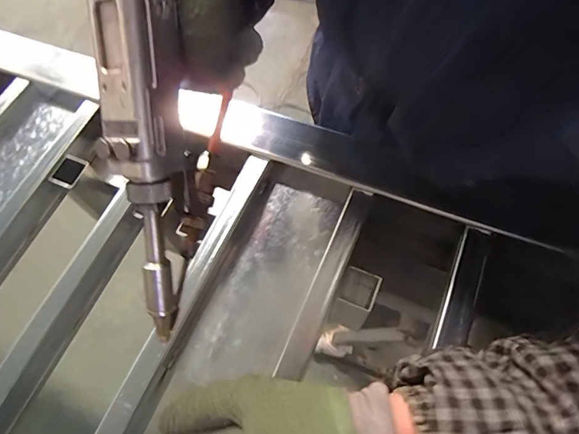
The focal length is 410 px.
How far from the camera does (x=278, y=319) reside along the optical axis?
33.1cm

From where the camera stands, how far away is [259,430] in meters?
0.219

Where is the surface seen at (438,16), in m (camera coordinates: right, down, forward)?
(0.070, -0.094, 0.196)

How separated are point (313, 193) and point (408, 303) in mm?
128

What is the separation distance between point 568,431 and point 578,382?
0.090ft

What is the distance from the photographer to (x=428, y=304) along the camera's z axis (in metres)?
0.357

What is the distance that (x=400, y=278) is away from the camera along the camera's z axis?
372mm

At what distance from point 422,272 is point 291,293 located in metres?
0.122

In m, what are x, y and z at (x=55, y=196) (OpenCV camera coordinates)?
(-0.241, -0.021, 0.408)

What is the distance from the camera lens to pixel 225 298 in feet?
1.142

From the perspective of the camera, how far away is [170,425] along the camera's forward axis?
0.816 feet

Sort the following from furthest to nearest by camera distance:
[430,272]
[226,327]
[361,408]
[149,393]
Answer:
[430,272]
[226,327]
[149,393]
[361,408]

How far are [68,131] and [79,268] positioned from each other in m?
0.155

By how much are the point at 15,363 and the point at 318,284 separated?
9.71 inches

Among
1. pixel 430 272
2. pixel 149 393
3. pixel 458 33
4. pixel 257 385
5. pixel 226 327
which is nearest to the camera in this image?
pixel 458 33

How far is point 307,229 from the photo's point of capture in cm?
36.8

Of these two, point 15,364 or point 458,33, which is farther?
point 15,364

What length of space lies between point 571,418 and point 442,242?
0.189 metres

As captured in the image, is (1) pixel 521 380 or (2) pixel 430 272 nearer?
(1) pixel 521 380

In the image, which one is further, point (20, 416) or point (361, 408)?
point (20, 416)

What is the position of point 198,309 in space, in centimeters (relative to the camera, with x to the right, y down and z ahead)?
(-7.7, 7.9, 34.2)

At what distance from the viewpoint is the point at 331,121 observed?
1.496 ft

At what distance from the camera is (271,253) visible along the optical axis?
36.2 centimetres
